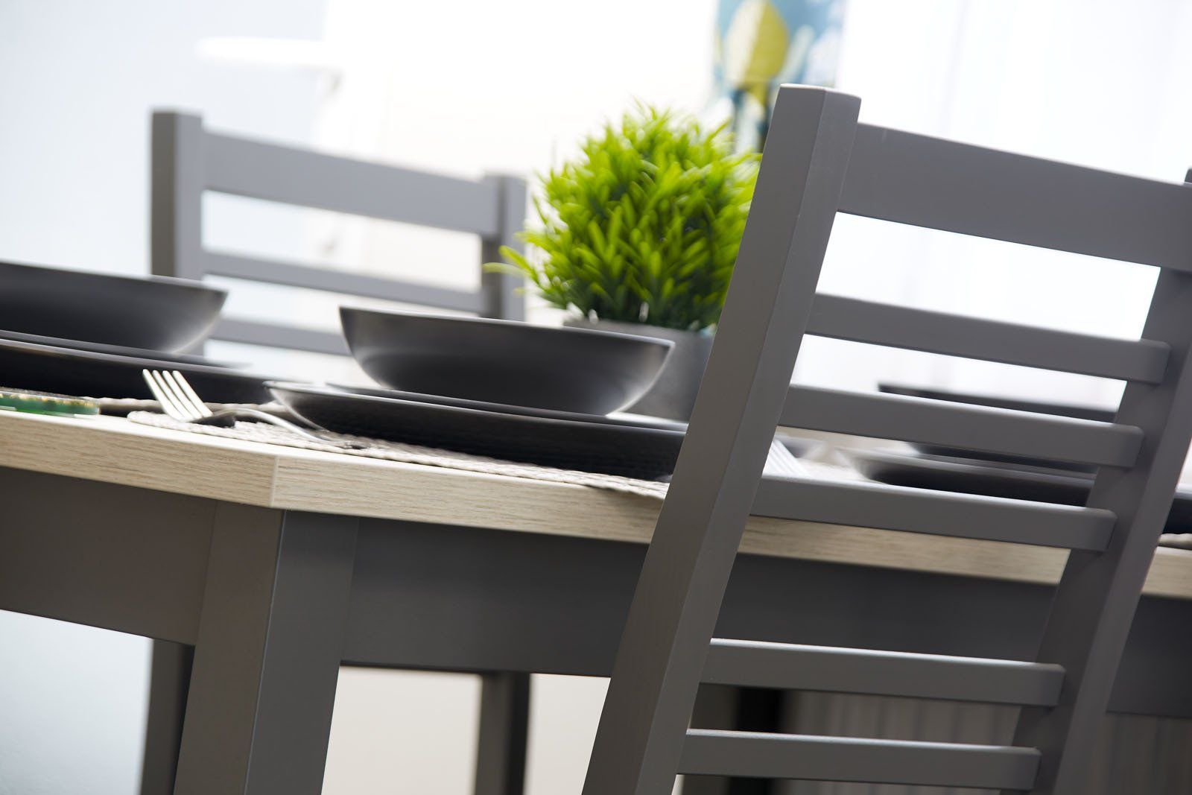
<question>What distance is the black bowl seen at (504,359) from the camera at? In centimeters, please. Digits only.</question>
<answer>128.8</answer>
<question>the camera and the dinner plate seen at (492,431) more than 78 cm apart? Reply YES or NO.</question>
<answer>YES</answer>
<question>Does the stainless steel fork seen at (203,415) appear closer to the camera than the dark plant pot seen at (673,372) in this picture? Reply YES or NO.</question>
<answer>YES</answer>
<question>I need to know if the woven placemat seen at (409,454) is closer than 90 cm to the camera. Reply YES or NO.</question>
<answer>NO</answer>
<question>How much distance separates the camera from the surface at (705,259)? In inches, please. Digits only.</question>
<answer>63.6</answer>
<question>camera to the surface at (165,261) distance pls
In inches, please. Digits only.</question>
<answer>81.1</answer>
